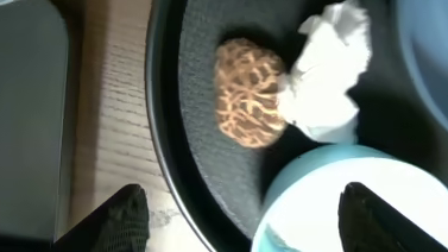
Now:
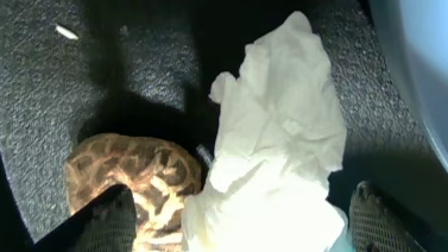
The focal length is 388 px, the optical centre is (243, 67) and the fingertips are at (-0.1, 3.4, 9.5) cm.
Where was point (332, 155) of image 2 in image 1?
[362, 64]
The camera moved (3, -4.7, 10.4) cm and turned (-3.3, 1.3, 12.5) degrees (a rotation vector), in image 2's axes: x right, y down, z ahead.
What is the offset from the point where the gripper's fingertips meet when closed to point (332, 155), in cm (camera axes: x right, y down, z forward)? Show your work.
Same point in image 1: (362, 64)
Lens distortion: small
Without the rotation = (362, 64) rotated by (3.3, -1.3, -12.5) degrees = (347, 17)
Shift in y = 17 - 155 = -138 px
Pixels from centre = 17 - 67 = -50 px
Depth = (focal length * move down - pixels from centre * move ahead) / shift = (388 * (-4.7) - (-50) * 10.4) / (-138) = (-1823.6 - (-520)) / (-138) = -1303.6 / (-138) = 9.4 cm
Right of the camera = (x - centre x) * depth / focal length = (332 - 243) * 9.4 / 388 = 2.2 cm
Down from the camera = (y - centre y) * depth / focal length = (155 - 67) * 9.4 / 388 = 2.1 cm
Offset = (right, down, depth) - fingertips = (2.2, 2.1, 9.4) - (-0.1, 3.4, 9.5) = (2.3, -1.3, -0.1) cm
Would closing now pinch that exact spot? maybe
